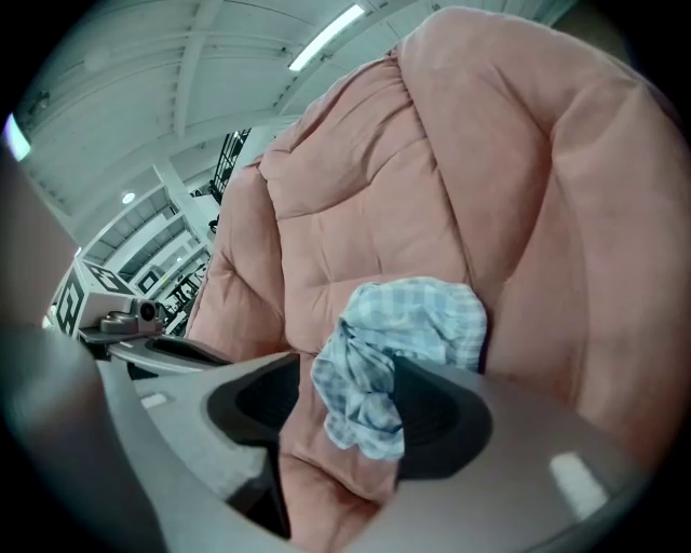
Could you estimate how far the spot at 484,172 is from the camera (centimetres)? Approximately 9.4 centimetres
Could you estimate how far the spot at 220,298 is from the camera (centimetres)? Approximately 29.5 centimetres
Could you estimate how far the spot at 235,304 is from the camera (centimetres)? Approximately 30.2 centimetres
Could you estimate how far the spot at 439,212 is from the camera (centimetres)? Approximately 16.3 centimetres
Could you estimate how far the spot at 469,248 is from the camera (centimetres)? Approximately 14.2 centimetres
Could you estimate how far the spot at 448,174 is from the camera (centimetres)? Approximately 13.9 centimetres
